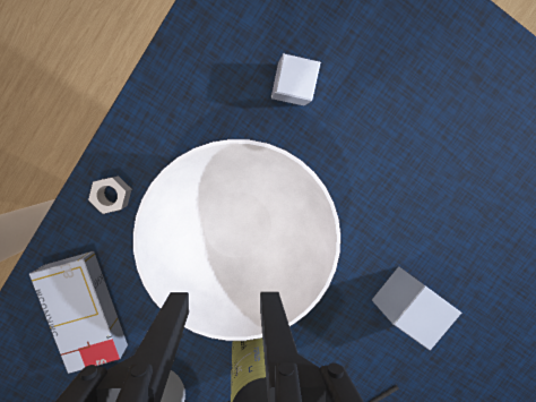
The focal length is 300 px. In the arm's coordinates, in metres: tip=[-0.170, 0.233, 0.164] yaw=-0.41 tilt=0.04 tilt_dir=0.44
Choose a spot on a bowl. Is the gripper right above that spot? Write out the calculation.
Bowl: at (236, 236)
Spot straight below the gripper: (231, 218)
Gap right in the picture ≈ 0.006 m
Gap up in the picture ≈ -0.018 m
Picture right, in the arm's axes = (cos(yaw), sin(yaw)) = (cos(-0.41), sin(-0.41)) = (0.917, -0.399)
Picture up, in the arm's axes = (-sin(yaw), cos(yaw)) = (0.399, 0.917)
Move = gap right * picture right + gap up * picture up = 0.006 * (0.917, -0.399) + (-0.018) * (0.399, 0.917) = (-0.002, -0.019) m
Goal = tip + move = (-0.170, 0.233) + (-0.002, -0.019) = (-0.172, 0.214) m
Distance to move = sqrt((-0.002)^2 + (-0.019)^2) = 0.019 m
Lined up (within 0.02 m)? 0.019 < 0.02, so yes
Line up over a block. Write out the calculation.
Block: at (295, 79)
Spot straight below the gripper: (231, 218)
Gap right in the picture ≈ 0.059 m
Gap up in the picture ≈ 0.133 m
Picture right, in the arm's axes = (cos(yaw), sin(yaw)) = (cos(-0.41), sin(-0.41)) = (0.917, -0.399)
Picture up, in the arm's axes = (-sin(yaw), cos(yaw)) = (0.399, 0.917)
Move = gap right * picture right + gap up * picture up = 0.059 * (0.917, -0.399) + 0.133 * (0.399, 0.917) = (0.107, 0.098) m
Goal = tip + move = (-0.170, 0.233) + (0.107, 0.098) = (-0.063, 0.331) m
Distance to move = sqrt(0.107^2 + 0.098^2) = 0.145 m
Lined up before moving (within 0.02 m)? 0.145 >= 0.02, so no
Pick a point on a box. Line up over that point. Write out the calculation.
Box: at (79, 311)
Spot straight below the gripper: (231, 218)
Gap right in the picture ≈ -0.152 m
Gap up in the picture ≈ -0.088 m
Picture right, in the arm's axes = (cos(yaw), sin(yaw)) = (cos(-0.41), sin(-0.41)) = (0.917, -0.399)
Picture up, in the arm's axes = (-sin(yaw), cos(yaw)) = (0.399, 0.917)
Move = gap right * picture right + gap up * picture up = -0.152 * (0.917, -0.399) + (-0.088) * (0.399, 0.917) = (-0.174, -0.020) m
Goal = tip + move = (-0.170, 0.233) + (-0.174, -0.020) = (-0.344, 0.213) m
Distance to move = sqrt((-0.174)^2 + (-0.020)^2) = 0.175 m
Lined up before moving (within 0.02 m)? 0.175 >= 0.02, so no
